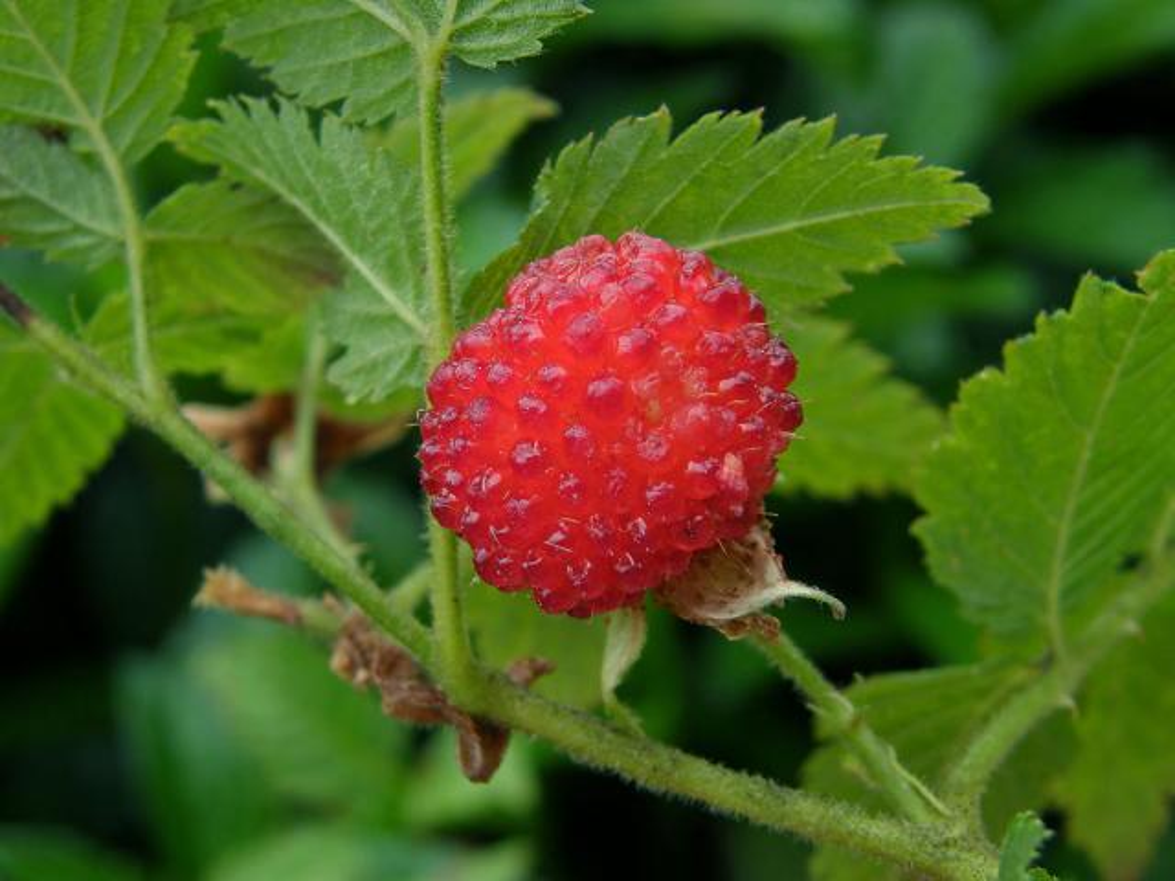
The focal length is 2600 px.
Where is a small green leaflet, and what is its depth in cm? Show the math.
Location: (738, 202)
Opposite edges: (537, 202), (984, 202)
Size in pixels = 984 − 537 = 447 px
Real size ≈ 2.5 cm
Depth = focal length × real size / size in pixels = 2600 × 2.5 / 447 = 14.5 cm
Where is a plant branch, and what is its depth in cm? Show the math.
Location: (232, 483)
Opposite edges: (26, 311), (430, 648)
Size in pixels = √((430 − 26)² + (648 − 311)²) = 526 px
Real size ≈ 3.0 cm
Depth = focal length × real size / size in pixels = 2600 × 3.0 / 526 = 14.8 cm
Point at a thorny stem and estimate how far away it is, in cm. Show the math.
Location: (439, 347)
Opposite edges: (450, 0), (456, 694)
Size in pixels = √((456 − 450)² + (694 − 0)²) = 694 px
Real size ≈ 3.8 cm
Depth = focal length × real size / size in pixels = 2600 × 3.8 / 694 = 14.2 cm
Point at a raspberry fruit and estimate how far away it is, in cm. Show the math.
Location: (608, 424)
Opposite edges: (476, 553), (744, 289)
Size in pixels = √((744 − 476)² + (553 − 289)²) = 376 px
Real size ≈ 2.0 cm
Depth = focal length × real size / size in pixels = 2600 × 2.0 / 376 = 13.8 cm
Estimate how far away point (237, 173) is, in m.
0.160
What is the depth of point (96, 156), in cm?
16.2
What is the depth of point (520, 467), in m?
0.135
